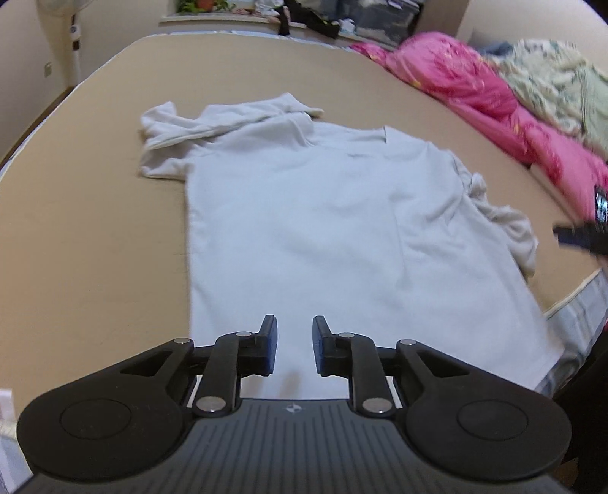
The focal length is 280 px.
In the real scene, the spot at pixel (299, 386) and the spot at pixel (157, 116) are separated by 39.5 cm, point to point.
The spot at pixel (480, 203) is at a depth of 39.0 cm.
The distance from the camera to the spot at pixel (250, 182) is 30.6 cm.
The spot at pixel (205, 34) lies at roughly 95.3 cm from the camera.
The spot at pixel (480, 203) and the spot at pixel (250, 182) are 36.6 cm apart.
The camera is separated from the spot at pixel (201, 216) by 26.8 cm.
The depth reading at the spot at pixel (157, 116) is 34.7 cm.
